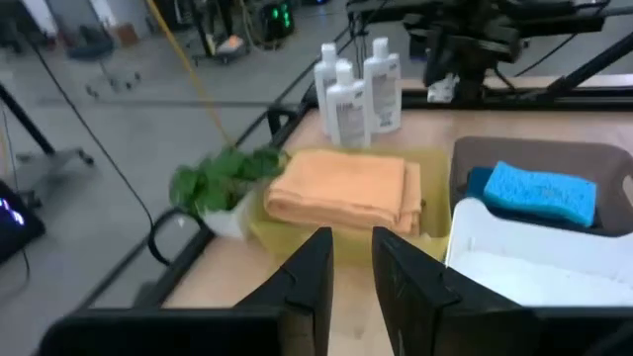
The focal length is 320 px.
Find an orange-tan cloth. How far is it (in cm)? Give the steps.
Location: (337, 189)
Edges: (272, 182), (422, 198)
Size in pixels = sqrt((422 - 272)**2 + (198 - 182)**2) = 151 px
True size ~ 19.3 cm
Distance from the camera = focal length * true size / size in pixels = 320 * 19.3 / 151 = 40.9 cm
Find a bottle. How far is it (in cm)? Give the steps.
Location: (383, 89)
Edges: (380, 37), (385, 131)
Size in pixels = sqrt((385 - 380)**2 + (131 - 37)**2) = 94 px
True size ~ 17.8 cm
Distance from the camera = focal length * true size / size in pixels = 320 * 17.8 / 94 = 60.6 cm
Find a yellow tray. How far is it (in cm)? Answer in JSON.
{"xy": [282, 236], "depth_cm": 40.9}
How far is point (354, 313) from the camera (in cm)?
35.9
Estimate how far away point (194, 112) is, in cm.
309.2
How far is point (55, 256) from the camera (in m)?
1.797
